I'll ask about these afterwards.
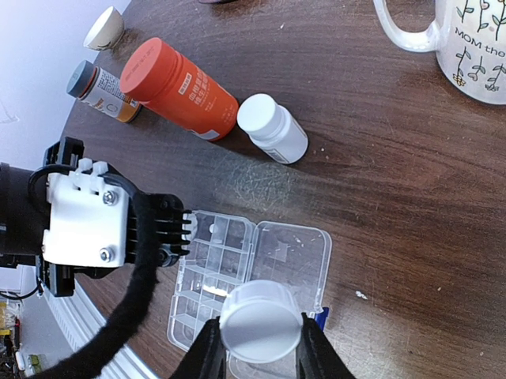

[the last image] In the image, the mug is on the right.
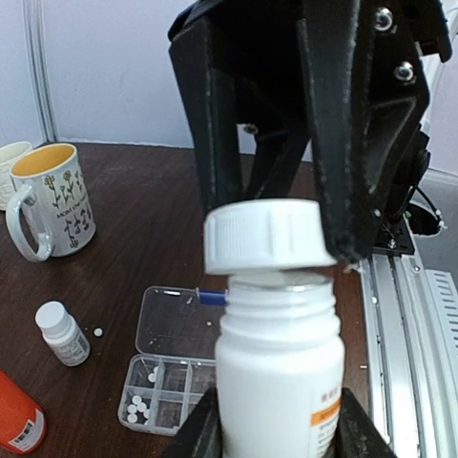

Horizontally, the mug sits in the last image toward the left.
